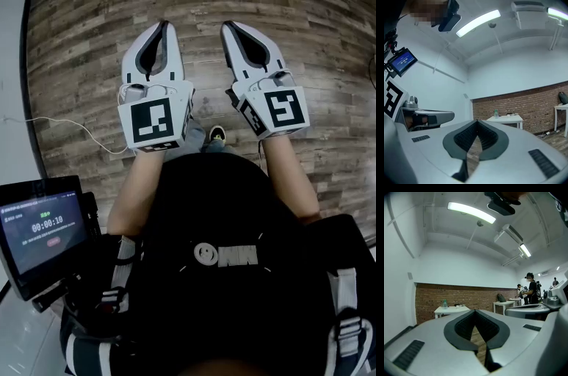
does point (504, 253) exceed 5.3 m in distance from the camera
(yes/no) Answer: No.
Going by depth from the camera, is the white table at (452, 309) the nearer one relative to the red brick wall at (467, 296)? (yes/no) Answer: Yes.
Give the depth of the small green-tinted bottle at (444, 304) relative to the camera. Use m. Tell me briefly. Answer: The camera is 1.20 m from the small green-tinted bottle at (444, 304).
